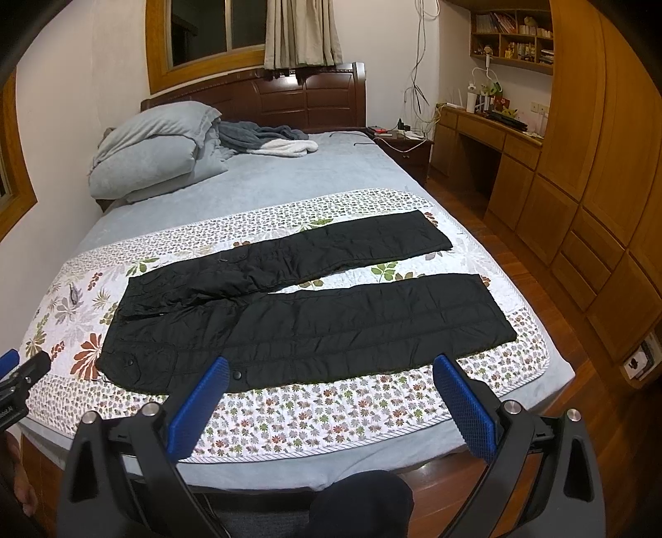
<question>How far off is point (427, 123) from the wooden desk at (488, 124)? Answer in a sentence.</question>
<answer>The distance of the wooden desk at (488, 124) from point (427, 123) is about 0.71 m.</answer>
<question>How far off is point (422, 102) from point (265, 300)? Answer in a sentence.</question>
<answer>The distance of point (265, 300) from point (422, 102) is about 2.30 m.</answer>
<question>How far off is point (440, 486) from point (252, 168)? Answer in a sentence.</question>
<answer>The distance of point (252, 168) from point (440, 486) is about 1.66 m.</answer>
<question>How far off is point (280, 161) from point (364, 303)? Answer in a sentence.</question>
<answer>The distance of point (364, 303) from point (280, 161) is about 1.04 m.</answer>
